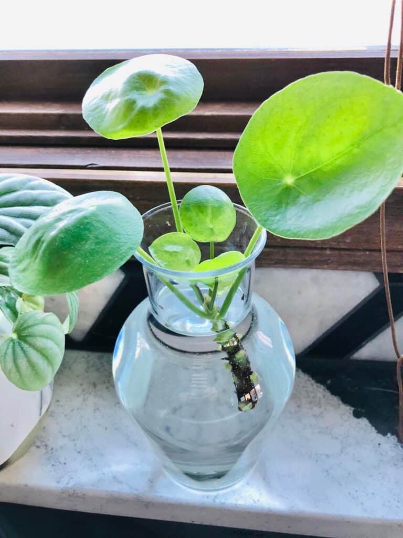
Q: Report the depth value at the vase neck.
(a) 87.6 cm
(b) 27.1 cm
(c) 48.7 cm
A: c
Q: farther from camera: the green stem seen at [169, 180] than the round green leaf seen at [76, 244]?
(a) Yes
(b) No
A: a
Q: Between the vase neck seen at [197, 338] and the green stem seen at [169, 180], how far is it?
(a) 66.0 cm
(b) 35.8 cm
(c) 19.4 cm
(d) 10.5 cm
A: d
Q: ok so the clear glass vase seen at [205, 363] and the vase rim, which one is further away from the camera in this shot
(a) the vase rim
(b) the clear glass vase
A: b
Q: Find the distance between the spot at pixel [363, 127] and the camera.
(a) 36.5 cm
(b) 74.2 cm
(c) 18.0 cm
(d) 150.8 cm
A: a
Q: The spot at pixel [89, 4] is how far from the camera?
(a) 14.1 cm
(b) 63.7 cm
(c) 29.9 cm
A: b
